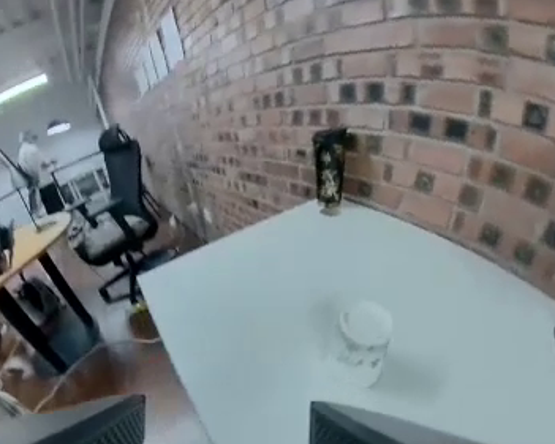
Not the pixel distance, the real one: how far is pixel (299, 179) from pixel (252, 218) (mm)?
444 mm.
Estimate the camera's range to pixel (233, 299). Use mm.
386 mm.
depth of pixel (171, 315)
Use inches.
14.1 in.
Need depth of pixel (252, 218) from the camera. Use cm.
123.3 cm.
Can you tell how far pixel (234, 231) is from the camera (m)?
1.467 m.
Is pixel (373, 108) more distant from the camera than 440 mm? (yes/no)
Yes.
